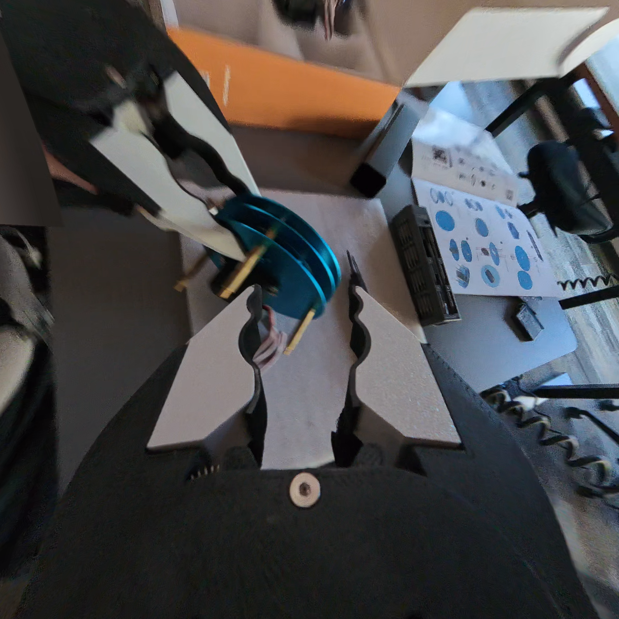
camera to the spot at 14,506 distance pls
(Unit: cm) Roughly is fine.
25
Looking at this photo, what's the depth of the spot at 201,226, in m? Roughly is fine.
0.17
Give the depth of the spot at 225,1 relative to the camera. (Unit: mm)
331
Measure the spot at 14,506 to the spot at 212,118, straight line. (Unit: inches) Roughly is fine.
16
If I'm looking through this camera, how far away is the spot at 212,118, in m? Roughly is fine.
0.17
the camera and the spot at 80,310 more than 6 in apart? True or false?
true
